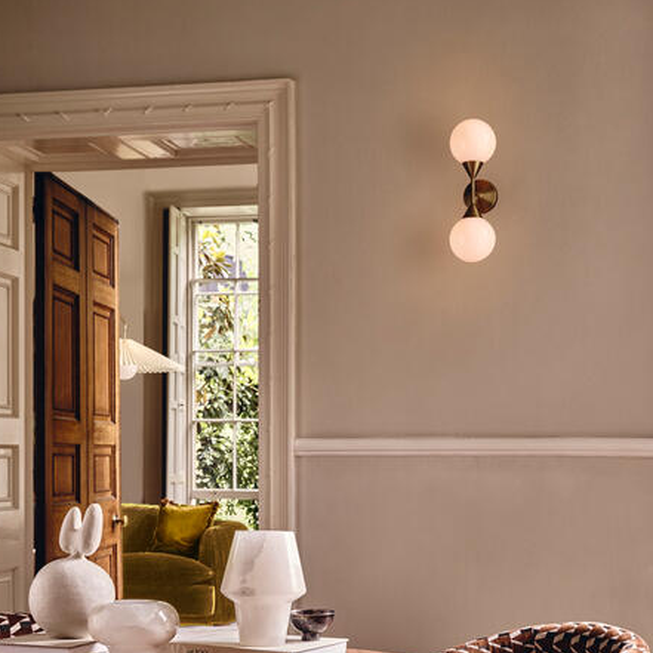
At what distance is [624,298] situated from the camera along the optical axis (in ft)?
13.8

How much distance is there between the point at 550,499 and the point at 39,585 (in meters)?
1.99

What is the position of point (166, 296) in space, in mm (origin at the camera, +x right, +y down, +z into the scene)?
(-1124, -212, 9374)

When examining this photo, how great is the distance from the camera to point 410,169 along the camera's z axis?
4.46 meters

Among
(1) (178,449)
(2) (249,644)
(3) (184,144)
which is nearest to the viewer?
(2) (249,644)

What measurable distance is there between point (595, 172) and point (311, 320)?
3.58 feet

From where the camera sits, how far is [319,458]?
4.53 m

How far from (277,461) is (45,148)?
1.65 metres

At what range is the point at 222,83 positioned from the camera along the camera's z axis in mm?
4641

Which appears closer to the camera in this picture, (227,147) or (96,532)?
(96,532)

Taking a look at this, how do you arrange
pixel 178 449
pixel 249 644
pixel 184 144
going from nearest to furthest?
pixel 249 644, pixel 184 144, pixel 178 449

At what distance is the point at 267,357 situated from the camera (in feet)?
15.1

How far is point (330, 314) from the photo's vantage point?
14.9 ft

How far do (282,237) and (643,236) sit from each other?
1.23m

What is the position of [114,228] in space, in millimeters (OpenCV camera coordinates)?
(-1027, -477, 6465)

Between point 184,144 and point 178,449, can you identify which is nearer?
point 184,144

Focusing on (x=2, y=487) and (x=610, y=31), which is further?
(x=2, y=487)

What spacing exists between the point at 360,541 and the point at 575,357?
958 millimetres

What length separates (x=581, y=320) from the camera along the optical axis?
13.9ft

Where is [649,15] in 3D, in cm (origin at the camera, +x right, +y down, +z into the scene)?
(104, -101, 418)

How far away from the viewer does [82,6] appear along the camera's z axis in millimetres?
4850

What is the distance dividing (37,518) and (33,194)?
1.32 meters

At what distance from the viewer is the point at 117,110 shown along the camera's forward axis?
4.77 meters
